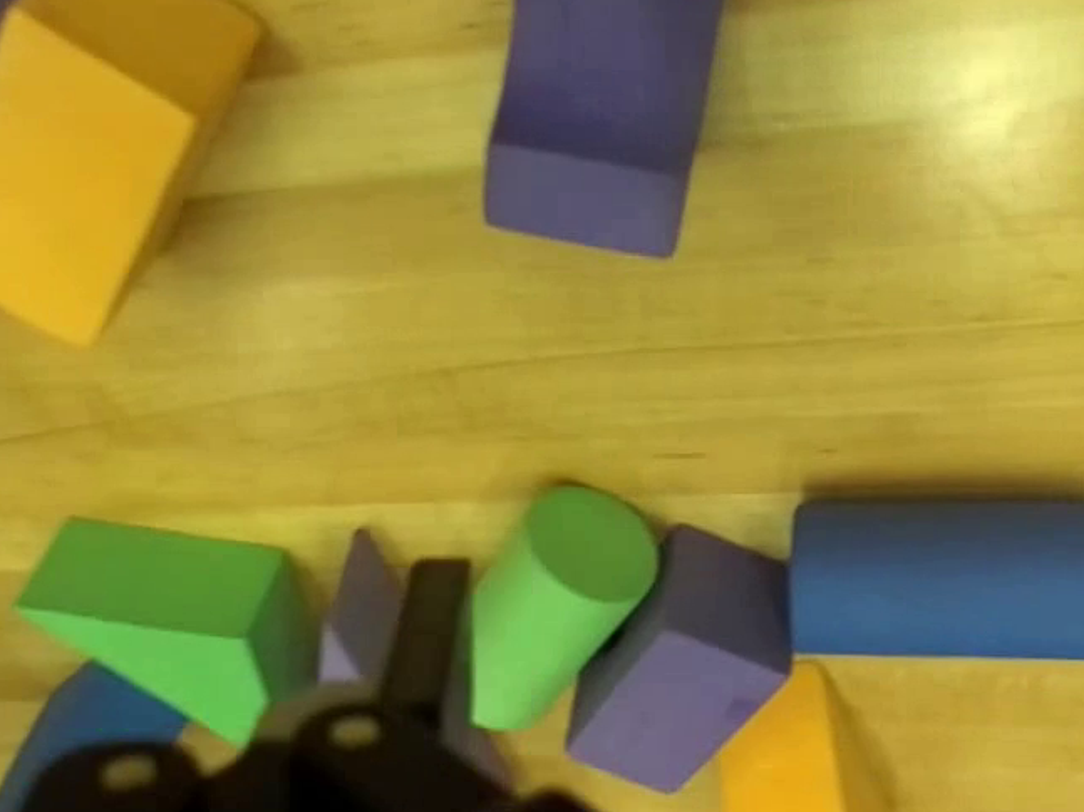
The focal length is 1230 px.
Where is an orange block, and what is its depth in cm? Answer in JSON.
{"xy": [119, 57], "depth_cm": 22.8}
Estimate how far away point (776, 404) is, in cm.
30.9
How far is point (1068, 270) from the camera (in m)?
0.268
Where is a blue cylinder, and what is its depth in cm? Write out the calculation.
Position in the image: (930, 576)
Edge pixels: (953, 501), (953, 655)
Span in the image = 655 - 501 = 154 px
Actual span ≈ 3.9 cm
Distance from the camera = focal length · actual span / span in the image = 1230 · 3.9 / 154 = 31.1 cm
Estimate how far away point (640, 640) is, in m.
0.332
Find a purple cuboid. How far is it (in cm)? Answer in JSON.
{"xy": [686, 677], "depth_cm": 33.2}
